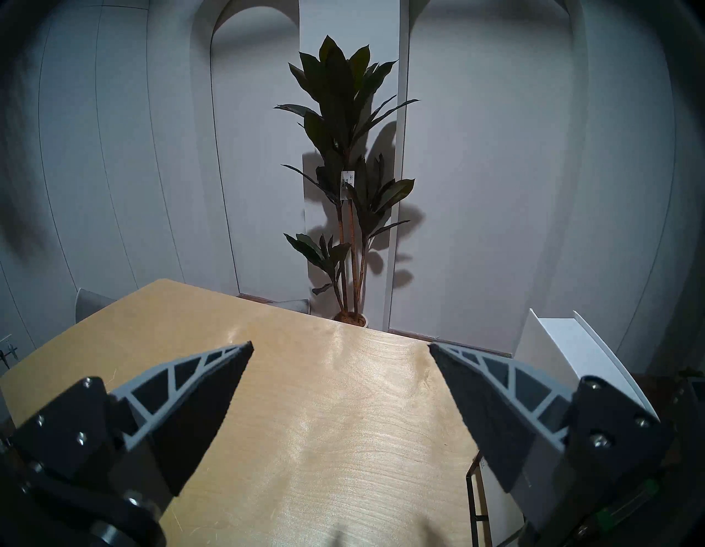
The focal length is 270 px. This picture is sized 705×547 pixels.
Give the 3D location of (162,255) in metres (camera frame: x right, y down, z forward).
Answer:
(-1.417, -0.123, 1.946)

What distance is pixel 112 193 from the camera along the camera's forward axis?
1.489 metres

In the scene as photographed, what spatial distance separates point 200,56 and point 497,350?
265.3 cm

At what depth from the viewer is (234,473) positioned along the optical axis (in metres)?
0.322

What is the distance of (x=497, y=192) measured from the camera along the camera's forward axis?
1271mm

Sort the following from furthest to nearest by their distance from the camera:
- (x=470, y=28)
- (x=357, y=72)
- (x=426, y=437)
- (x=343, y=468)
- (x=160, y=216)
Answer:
(x=160, y=216) → (x=470, y=28) → (x=357, y=72) → (x=426, y=437) → (x=343, y=468)

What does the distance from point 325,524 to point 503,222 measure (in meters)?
1.444

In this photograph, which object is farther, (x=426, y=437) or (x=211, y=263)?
(x=211, y=263)

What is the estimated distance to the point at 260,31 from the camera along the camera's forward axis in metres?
1.347

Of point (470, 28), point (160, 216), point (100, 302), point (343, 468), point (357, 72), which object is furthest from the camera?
point (160, 216)

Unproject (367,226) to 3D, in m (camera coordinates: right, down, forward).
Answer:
(0.102, -0.220, 1.297)

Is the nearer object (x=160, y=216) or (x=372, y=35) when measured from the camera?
(x=372, y=35)

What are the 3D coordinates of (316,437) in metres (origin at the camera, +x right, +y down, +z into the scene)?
(-0.044, 0.245, 0.377)

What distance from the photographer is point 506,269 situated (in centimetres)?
139.4

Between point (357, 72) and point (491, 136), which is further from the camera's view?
point (491, 136)

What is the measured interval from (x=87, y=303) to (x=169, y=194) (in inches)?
37.05

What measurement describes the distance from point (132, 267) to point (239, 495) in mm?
1993

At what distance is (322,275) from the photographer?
166.0cm

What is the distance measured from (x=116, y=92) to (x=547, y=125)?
244.3 cm

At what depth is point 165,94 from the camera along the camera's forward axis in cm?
151.7

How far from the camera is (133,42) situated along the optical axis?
1.287 meters

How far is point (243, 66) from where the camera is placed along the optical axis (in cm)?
147.7

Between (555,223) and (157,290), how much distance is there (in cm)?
168.2
